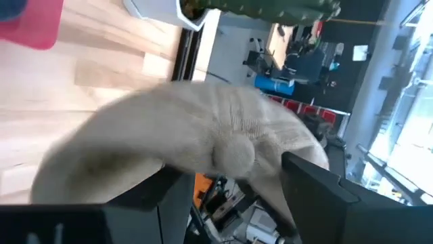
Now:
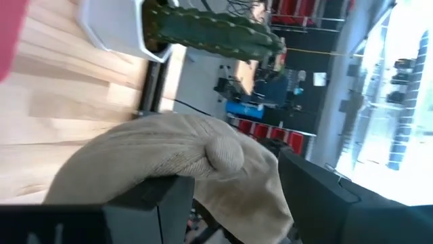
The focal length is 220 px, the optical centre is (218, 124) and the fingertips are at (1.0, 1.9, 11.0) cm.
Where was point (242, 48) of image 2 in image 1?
[289, 11]
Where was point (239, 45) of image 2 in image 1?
[285, 8]
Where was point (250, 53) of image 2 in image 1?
[298, 17]
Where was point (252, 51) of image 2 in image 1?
[300, 14]
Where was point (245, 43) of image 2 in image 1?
[293, 5]
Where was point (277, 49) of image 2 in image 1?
[330, 10]
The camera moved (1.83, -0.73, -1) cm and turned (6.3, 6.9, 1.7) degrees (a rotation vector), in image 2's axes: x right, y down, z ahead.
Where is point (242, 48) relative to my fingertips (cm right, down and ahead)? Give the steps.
In image 1: (289, 11)
Lens distortion: small, but the parallax is too slight for a reliable depth
Depth: about 33.2 cm
Right of the camera = (x - centre x) * depth / focal length = (242 - 218) * 33.2 / 220 = 3.6 cm
Down from the camera = (y - centre y) * depth / focal length = (48 - 124) * 33.2 / 220 = -11.5 cm
From the fingertips = (right, down, depth) - fingertips = (3.6, -11.5, 33.2) - (1.0, 1.9, 11.0) = (2.6, -13.4, 22.2) cm
Between the fingers? no
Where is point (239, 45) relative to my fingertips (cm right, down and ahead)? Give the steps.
In image 1: (285, 8)
Lens distortion: small
Corrected for the turn = (285, 8) rotated by (-6.3, -6.9, -1.7) degrees = (252, 39)
Disparity in x = 252 - 239 = 13 px
Pixels from centre = 252 - 218 = 34 px
Depth = (focal length * move right - pixels from centre * move ahead) / disparity = (220 * 1.83 - 34 * (-1)) / 13 = (402.6 - (-34)) / 13 = 436.6 / 13 = 33.6 cm
Right of the camera = (x - centre x) * depth / focal length = (239 - 218) * 33.6 / 220 = 3.2 cm
Down from the camera = (y - centre y) * depth / focal length = (45 - 124) * 33.6 / 220 = -12.1 cm
From the fingertips = (right, down, depth) - fingertips = (3.2, -12.1, 33.6) - (1.0, 1.9, 11.0) = (2.2, -14.0, 22.6) cm
Between the fingers? no
